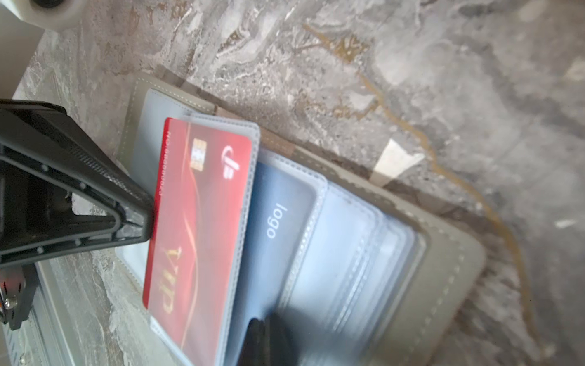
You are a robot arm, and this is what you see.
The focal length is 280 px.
Q1. What's the range from the camera to the grey card holder located at x=441, y=274?
A) 74 mm
B) 19 mm
C) 147 mm
D) 37 mm
A1. A)

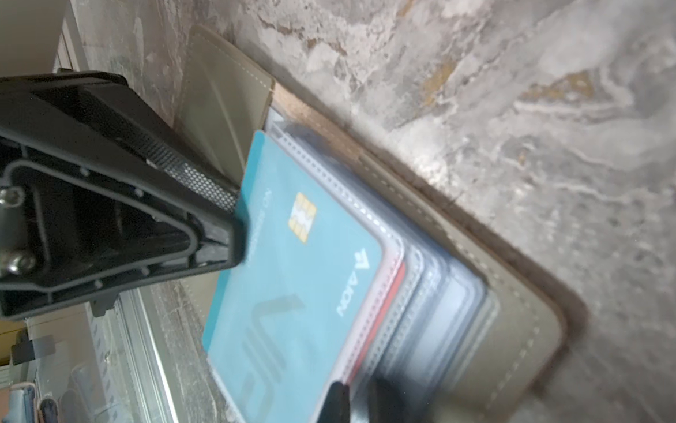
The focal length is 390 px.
Q2. What's the range from the camera to the teal VIP credit card located at x=300, y=272?
A) 57 mm
B) 108 mm
A2. B)

